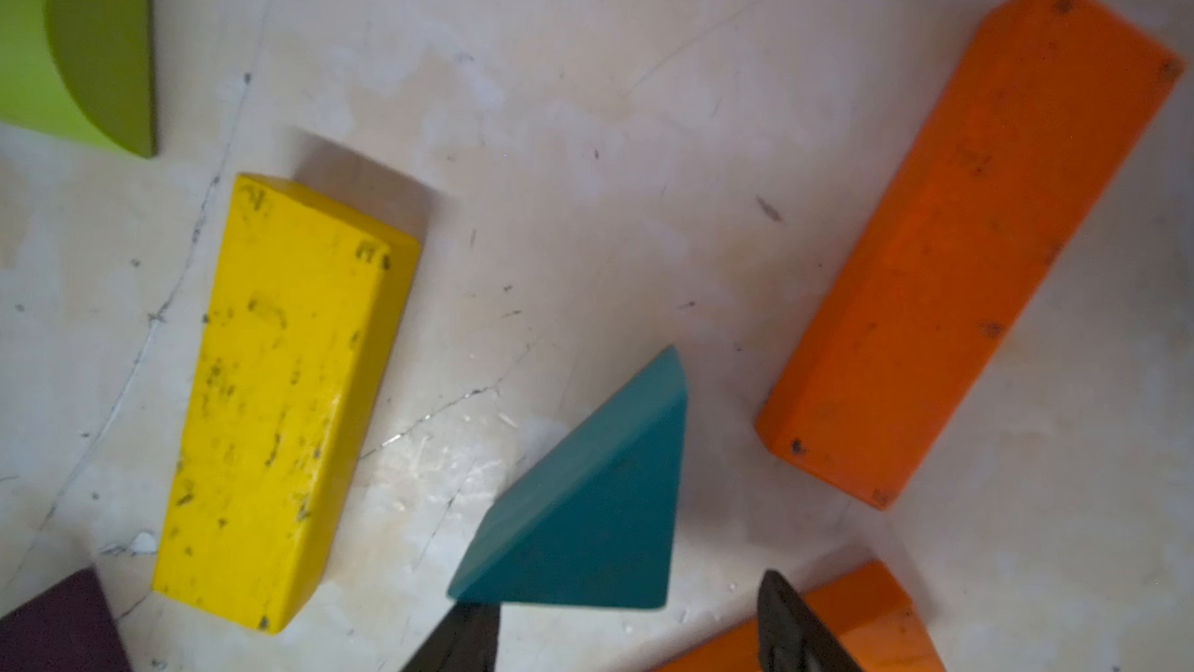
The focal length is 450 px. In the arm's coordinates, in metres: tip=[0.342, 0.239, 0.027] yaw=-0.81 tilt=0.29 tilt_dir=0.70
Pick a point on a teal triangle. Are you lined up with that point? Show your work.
Teal triangle: at (586, 503)
Where the gripper would land: (618, 555)
Offset right in the image ≈ -0.006 m
Offset up in the image ≈ 0.027 m
Image right, in the arm's axes = (cos(yaw), sin(yaw)) = (cos(-0.81), sin(-0.81)) = (0.689, -0.724)
Image up, in the arm's axes = (-sin(yaw), cos(yaw)) = (0.724, 0.689)
Move = offset right × image right + offset up × image up = -0.006 × (0.689, -0.724) + 0.027 × (0.724, 0.689) = (0.015, 0.023) m
New position = tip + move = (0.342, 0.239) + (0.015, 0.023) = (0.357, 0.262) m
Distance to move = √(0.015² + 0.023²) = 0.027 m
Lined up (within 0.02 m)? 0.027 ≥ 0.02, so no
